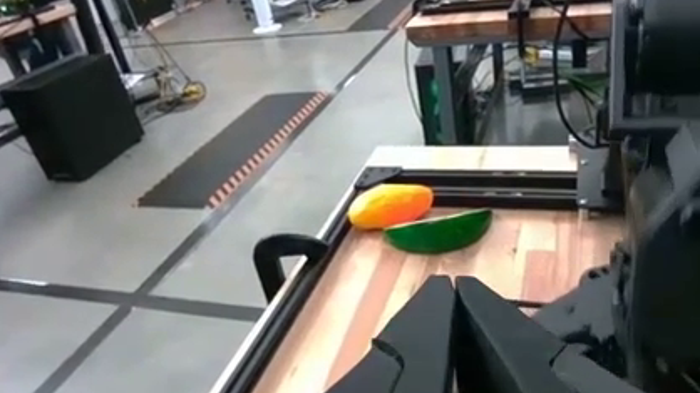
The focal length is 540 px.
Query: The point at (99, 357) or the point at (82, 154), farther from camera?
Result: the point at (82, 154)
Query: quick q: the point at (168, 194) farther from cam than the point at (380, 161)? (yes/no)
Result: yes
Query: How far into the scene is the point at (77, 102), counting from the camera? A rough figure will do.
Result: approximately 3.2 m
